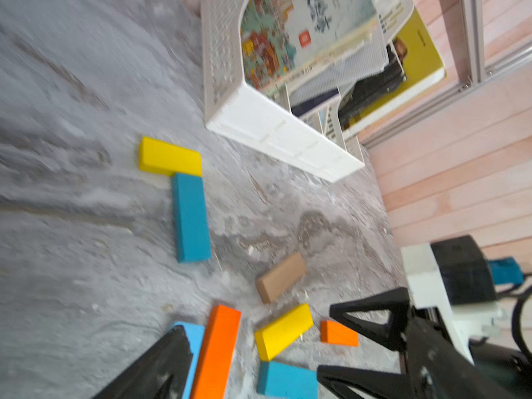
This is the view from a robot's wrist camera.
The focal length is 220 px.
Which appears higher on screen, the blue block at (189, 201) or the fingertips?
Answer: In the photo, the blue block at (189, 201) appears higher than the fingertips.
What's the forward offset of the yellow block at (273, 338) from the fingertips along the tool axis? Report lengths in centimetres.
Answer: 10.6 centimetres along the approach axis.
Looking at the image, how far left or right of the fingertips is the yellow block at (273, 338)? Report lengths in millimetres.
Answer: Estimate: 28 millimetres to the left.
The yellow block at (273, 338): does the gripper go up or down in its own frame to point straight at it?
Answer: It's down in the gripper's frame.
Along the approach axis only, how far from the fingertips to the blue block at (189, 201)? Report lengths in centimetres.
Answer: 15.4 centimetres more.
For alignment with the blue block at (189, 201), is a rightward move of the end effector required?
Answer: no
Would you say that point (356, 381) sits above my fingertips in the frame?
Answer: No.
